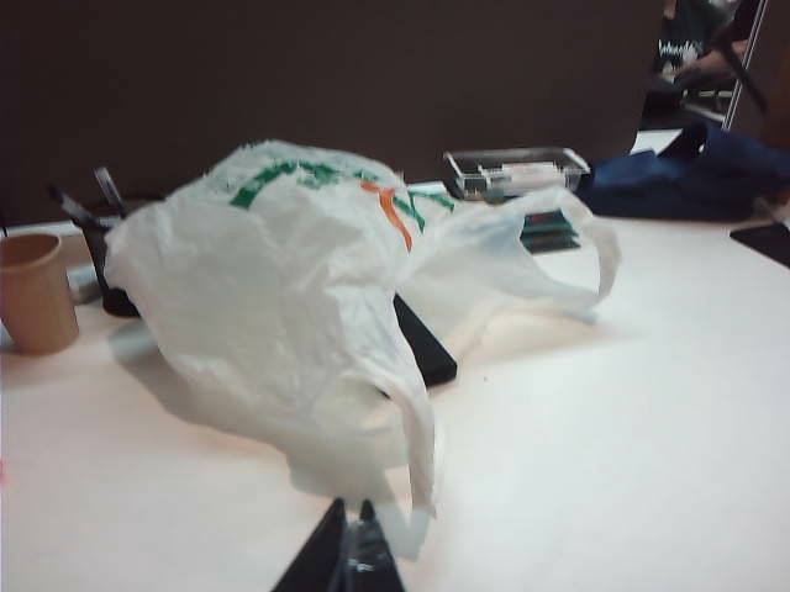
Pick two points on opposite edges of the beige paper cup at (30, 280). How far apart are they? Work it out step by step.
Real span ≈ 11.2 cm
Opposite edges: (22, 234), (45, 353)
Span in the image = √((45 - 22)² + (353 - 234)²) = 121 px
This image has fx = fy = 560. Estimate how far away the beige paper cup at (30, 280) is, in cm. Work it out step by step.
Depth = focal length × real span / span in the image = 560 × 11.2 / 121 = 51.8 cm
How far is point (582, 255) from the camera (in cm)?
69.5
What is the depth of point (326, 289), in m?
0.36
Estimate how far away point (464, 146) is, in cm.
83.3
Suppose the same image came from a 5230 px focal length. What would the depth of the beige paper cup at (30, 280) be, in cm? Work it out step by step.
Depth = focal length × real span / span in the image = 5230 × 11.2 / 121 = 484.1 cm
